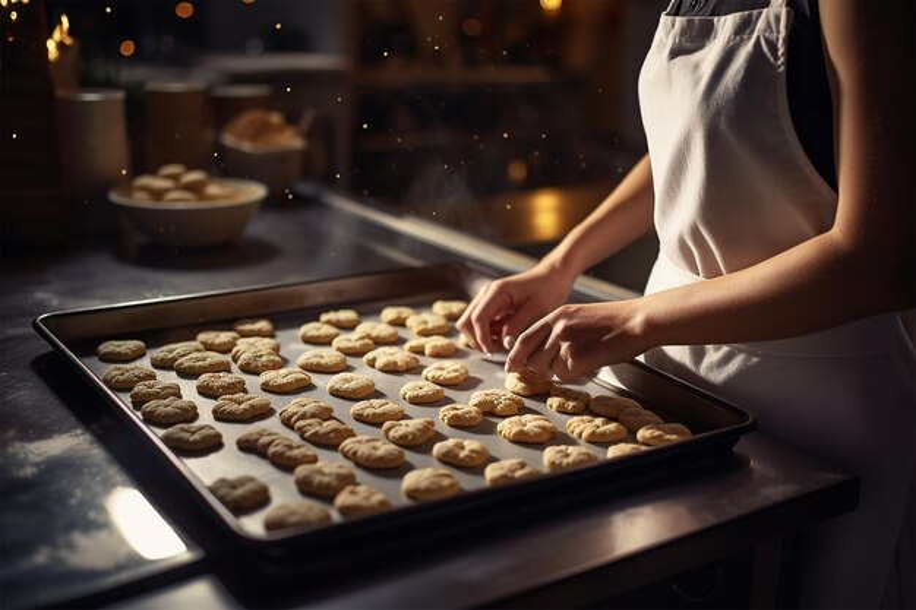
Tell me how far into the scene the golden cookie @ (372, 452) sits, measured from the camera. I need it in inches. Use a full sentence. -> Relative to the camera, the golden cookie @ (372, 452) sits at a depth of 46 in.
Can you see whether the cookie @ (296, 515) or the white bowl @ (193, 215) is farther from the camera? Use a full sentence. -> When the cookie @ (296, 515) and the white bowl @ (193, 215) are compared by camera distance, the farther is the white bowl.
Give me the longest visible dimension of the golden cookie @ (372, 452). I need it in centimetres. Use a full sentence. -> At full length, the golden cookie @ (372, 452) measures close to 5 cm.
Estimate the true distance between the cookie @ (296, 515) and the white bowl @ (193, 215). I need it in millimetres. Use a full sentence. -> In the real scene, the cookie @ (296, 515) and the white bowl @ (193, 215) are separated by 821 mm, point to point.
